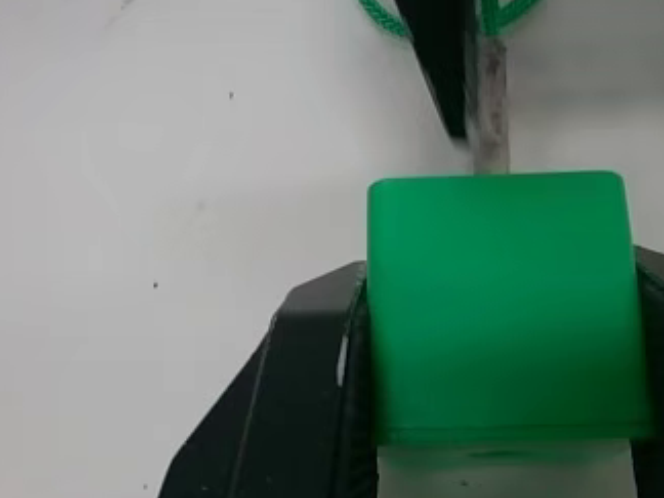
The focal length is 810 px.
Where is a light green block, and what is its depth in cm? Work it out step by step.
Location: (501, 277)
Endpoints: (371, 315), (637, 302)
Size in pixels = √((637 - 371)² + (315 - 302)²) = 266 px
True size ≈ 2.7 cm
Distance = focal length · true size / size in pixels = 810 · 2.7 / 266 = 8.2 cm
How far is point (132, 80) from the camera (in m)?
0.126
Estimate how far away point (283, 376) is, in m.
0.069
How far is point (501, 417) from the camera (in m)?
0.077
